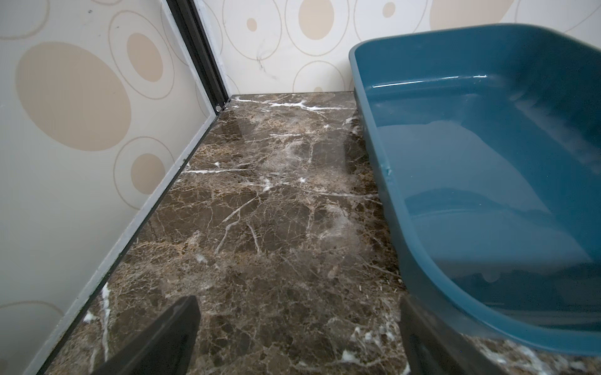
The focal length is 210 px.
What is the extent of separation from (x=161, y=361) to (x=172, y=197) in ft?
0.73

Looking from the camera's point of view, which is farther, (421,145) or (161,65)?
(161,65)

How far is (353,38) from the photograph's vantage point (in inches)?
13.93

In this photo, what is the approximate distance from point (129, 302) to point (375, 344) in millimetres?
209

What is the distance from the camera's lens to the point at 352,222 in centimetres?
21.1

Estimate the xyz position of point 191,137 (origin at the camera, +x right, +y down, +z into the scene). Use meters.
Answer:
(-0.204, -0.090, 0.403)

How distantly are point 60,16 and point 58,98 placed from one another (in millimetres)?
79

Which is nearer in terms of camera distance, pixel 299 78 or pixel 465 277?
pixel 465 277

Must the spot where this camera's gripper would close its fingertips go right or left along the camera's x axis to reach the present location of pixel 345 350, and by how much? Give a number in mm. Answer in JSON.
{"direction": "right", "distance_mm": 33}

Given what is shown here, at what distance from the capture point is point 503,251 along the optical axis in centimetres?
17.2

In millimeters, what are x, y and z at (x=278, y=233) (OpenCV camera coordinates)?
(-20, 44, 213)

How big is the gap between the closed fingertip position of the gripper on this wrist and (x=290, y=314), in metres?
0.08

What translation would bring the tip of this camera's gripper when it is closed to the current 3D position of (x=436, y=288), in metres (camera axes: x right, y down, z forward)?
(0.068, -0.004, 0.007)

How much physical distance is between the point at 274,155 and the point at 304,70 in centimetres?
20.6

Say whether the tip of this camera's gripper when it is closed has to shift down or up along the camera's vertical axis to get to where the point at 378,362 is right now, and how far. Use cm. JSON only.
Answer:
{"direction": "down", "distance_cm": 6.1}

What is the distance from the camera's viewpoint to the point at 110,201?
271 millimetres

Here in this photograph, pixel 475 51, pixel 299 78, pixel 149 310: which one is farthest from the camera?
pixel 299 78

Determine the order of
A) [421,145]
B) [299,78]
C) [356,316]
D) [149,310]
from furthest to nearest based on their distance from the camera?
1. [299,78]
2. [421,145]
3. [149,310]
4. [356,316]

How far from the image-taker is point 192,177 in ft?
0.92

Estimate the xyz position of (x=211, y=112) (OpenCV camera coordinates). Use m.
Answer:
(-0.186, -0.151, 0.449)

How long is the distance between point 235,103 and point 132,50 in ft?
0.51

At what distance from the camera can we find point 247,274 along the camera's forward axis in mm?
191

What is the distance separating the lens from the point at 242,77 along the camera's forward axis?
1.413 ft

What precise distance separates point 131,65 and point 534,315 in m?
0.48

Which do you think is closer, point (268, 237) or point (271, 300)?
point (271, 300)

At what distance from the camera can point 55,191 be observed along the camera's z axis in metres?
0.22

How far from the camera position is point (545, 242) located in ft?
0.56
